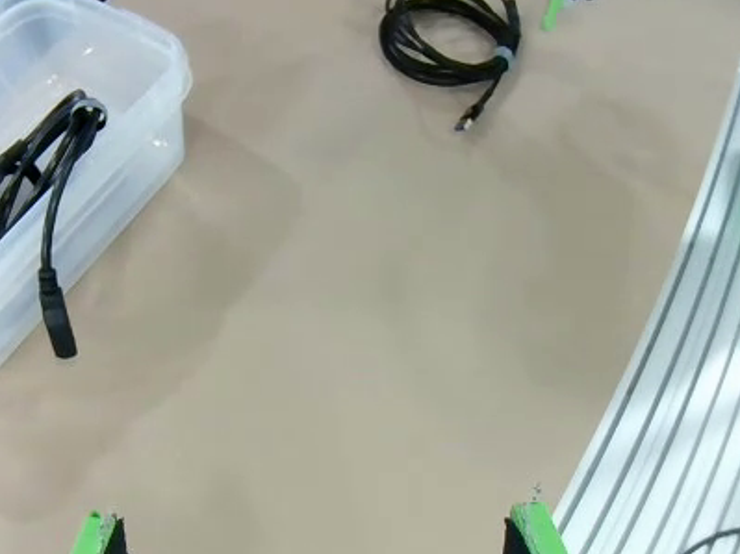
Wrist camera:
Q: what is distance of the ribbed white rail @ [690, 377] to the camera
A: The scene depth at the ribbed white rail @ [690, 377] is 64.1 cm.
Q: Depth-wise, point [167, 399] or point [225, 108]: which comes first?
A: Of point [167, 399] and point [225, 108], the camera is closer to point [167, 399].
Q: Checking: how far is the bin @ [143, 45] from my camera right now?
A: The bin @ [143, 45] lies at roughly 45.4 cm from the camera.
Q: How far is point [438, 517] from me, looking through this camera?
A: The distance between the lens and point [438, 517] is 42.1 cm.
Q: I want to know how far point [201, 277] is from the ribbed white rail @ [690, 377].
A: Measured in 3D, the distance from point [201, 277] to the ribbed white rail @ [690, 377] is 49.4 cm.
